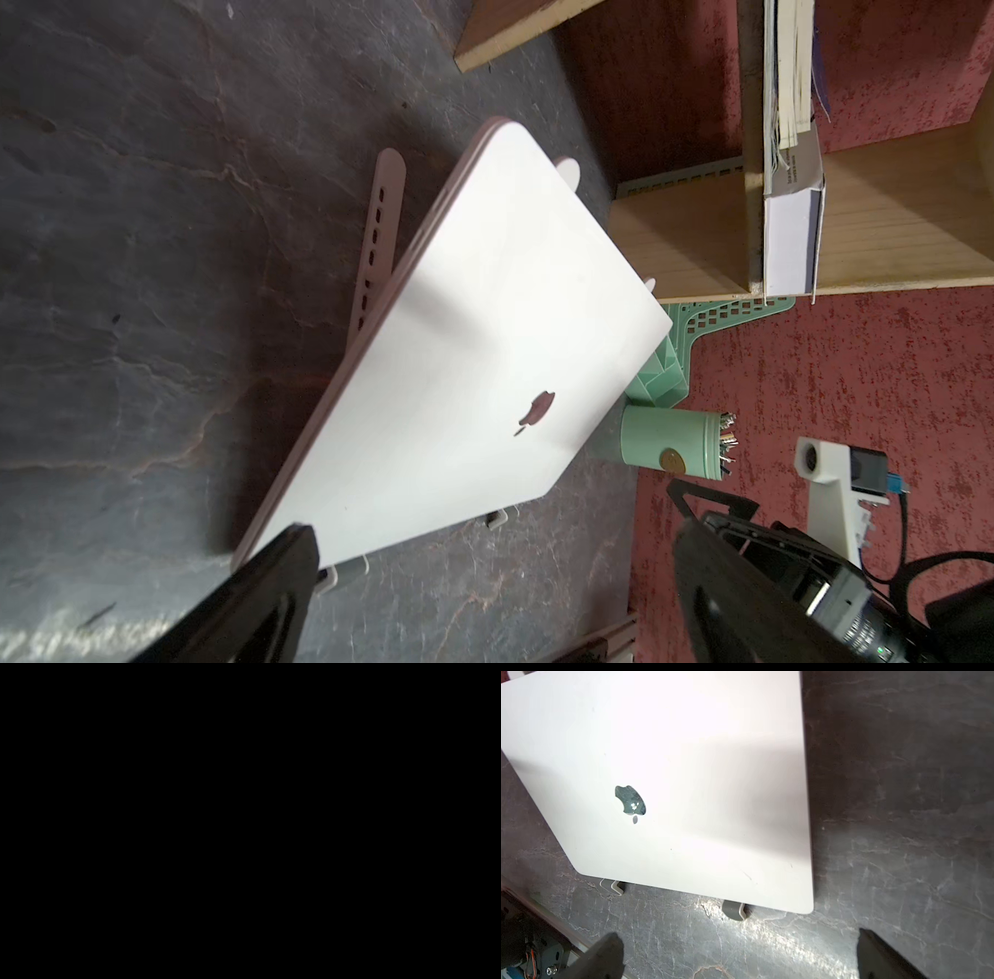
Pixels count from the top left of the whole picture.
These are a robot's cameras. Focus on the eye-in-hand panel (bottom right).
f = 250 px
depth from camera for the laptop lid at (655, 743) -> 17.8 cm.
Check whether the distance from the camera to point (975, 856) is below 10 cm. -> No.
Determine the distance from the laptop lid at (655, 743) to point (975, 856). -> 25.4 cm.
